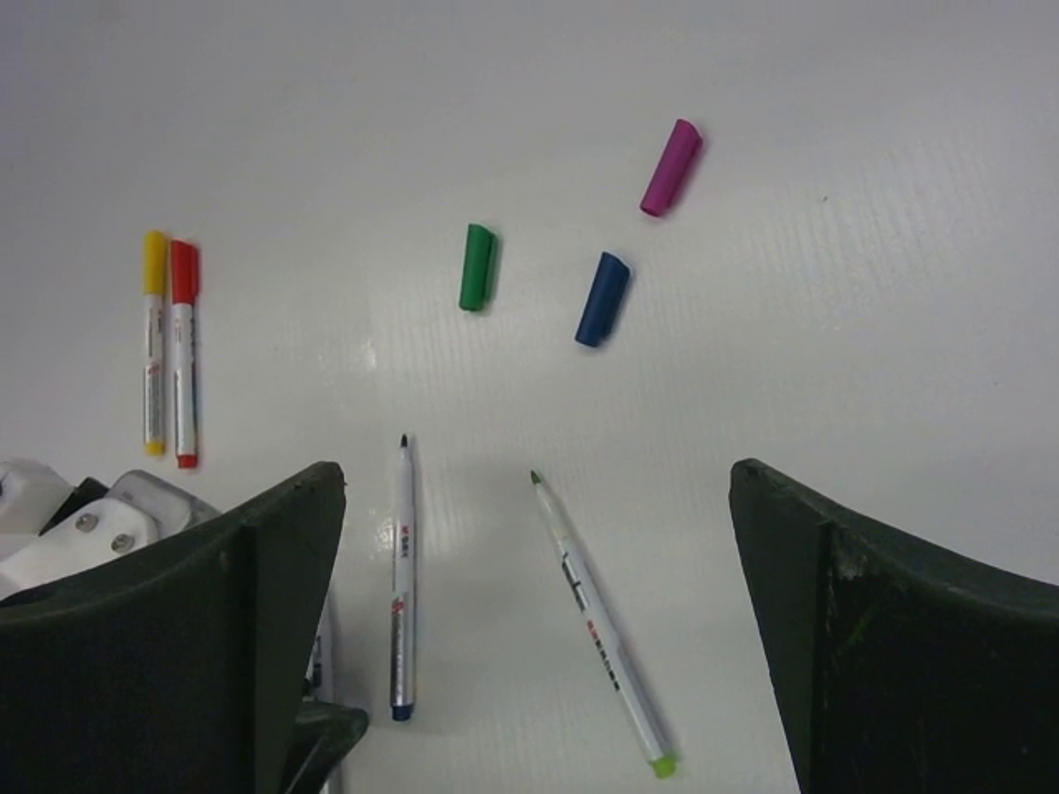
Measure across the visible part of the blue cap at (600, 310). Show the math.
Actual size ≈ 4.1 cm
Opposite edges: (589, 346), (618, 258)
Size in pixels = √((618 − 589)² + (346 − 258)²) = 93 px
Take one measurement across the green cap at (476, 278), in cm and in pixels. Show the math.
Actual size ≈ 4.0 cm
Opposite edges: (472, 309), (483, 227)
Size in pixels = √((483 − 472)² + (309 − 227)²) = 83 px
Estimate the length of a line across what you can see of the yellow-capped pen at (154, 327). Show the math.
Actual size ≈ 14.2 cm
Opposite edges: (152, 454), (156, 230)
Size in pixels = √((156 − 152)² + (454 − 230)²) = 224 px
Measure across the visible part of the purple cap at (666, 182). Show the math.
Actual size ≈ 4.3 cm
Opposite edges: (652, 216), (692, 125)
Size in pixels = √((692 − 652)² + (216 − 125)²) = 99 px
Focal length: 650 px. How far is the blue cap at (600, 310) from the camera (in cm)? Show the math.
Depth = focal length × actual size ÷ size in pixels = 650 × 4.1 ÷ 93 = 28.7 cm
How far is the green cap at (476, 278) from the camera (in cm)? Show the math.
Depth = focal length × actual size ÷ size in pixels = 650 × 4.0 ÷ 83 = 31.3 cm
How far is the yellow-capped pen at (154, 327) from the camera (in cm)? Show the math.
Depth = focal length × actual size ÷ size in pixels = 650 × 14.2 ÷ 224 = 41.2 cm
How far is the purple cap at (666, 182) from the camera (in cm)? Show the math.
Depth = focal length × actual size ÷ size in pixels = 650 × 4.3 ÷ 99 = 28.2 cm
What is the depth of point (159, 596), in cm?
7.8
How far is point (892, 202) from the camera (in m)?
0.256
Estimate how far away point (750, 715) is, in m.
0.252
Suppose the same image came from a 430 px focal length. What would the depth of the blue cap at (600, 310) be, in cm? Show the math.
Depth = focal length × actual size ÷ size in pixels = 430 × 4.1 ÷ 93 = 19.0 cm
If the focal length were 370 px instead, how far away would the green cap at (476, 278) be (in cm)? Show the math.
Depth = focal length × actual size ÷ size in pixels = 370 × 4.0 ÷ 83 = 17.8 cm
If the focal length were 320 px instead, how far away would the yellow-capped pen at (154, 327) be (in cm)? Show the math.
Depth = focal length × actual size ÷ size in pixels = 320 × 14.2 ÷ 224 = 20.3 cm
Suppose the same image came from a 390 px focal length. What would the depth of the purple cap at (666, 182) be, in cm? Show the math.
Depth = focal length × actual size ÷ size in pixels = 390 × 4.3 ÷ 99 = 16.9 cm
